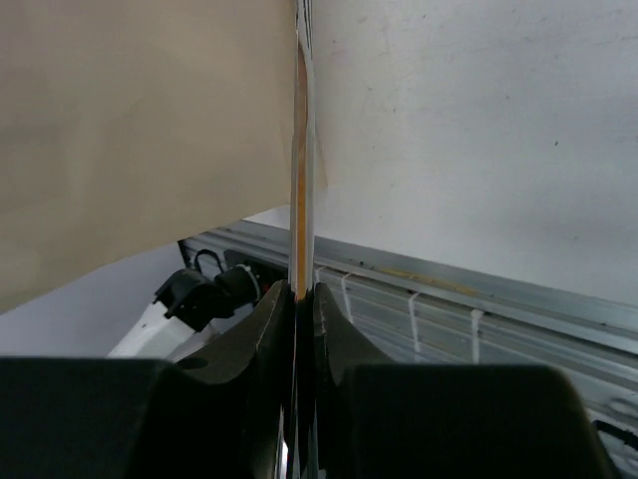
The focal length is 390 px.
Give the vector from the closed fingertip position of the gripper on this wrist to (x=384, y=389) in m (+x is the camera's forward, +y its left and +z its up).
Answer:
(-0.116, -0.012, 0.004)

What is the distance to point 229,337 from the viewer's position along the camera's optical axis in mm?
90

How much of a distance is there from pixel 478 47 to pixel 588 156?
0.100 metres

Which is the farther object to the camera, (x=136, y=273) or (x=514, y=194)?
(x=136, y=273)

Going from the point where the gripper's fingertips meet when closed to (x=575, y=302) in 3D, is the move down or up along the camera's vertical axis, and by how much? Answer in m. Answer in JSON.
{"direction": "down", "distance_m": 0.024}

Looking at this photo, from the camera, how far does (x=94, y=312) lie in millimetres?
783

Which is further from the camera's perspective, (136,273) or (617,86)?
(136,273)

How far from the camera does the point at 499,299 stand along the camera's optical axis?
1.065ft

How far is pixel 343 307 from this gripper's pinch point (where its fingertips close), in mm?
352

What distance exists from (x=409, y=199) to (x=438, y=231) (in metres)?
0.038

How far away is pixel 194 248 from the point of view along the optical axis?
2.784 feet

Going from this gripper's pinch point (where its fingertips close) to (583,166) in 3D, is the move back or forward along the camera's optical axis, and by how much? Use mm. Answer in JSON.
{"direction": "forward", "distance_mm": 87}

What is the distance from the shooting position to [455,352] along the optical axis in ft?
1.229

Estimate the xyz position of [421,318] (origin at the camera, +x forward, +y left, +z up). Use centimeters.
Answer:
(39.5, -10.3, -7.4)

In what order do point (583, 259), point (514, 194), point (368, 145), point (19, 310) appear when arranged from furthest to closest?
point (19, 310) > point (368, 145) > point (514, 194) > point (583, 259)

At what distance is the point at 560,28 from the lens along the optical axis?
0.222 meters

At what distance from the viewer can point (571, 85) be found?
0.227 meters

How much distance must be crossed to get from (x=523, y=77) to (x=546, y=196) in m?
0.078

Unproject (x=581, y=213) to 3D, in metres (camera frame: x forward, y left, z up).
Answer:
(0.247, -0.168, 0.021)

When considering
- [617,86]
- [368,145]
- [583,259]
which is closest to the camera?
[617,86]

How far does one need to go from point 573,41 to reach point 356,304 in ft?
1.076

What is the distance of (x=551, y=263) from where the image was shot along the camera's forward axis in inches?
10.73

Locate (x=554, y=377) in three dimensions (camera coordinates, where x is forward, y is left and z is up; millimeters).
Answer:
(33, -20, -11)

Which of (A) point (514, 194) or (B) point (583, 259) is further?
(A) point (514, 194)

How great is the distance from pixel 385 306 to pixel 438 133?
201 millimetres

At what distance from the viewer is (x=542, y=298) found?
0.956 feet

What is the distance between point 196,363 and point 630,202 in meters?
0.260
